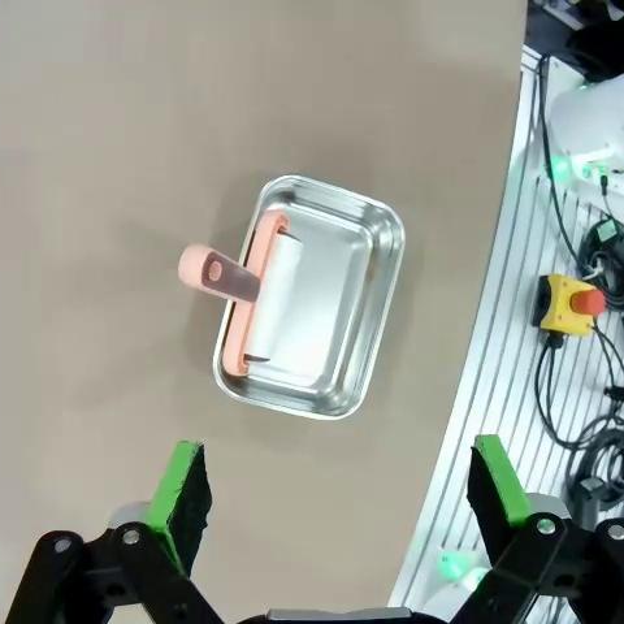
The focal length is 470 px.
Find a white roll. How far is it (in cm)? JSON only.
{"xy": [278, 278], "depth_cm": 37.1}
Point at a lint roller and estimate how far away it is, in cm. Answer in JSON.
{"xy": [250, 337], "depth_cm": 36.5}
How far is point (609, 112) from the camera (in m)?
0.553
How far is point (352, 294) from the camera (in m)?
0.433
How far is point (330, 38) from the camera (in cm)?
42.2
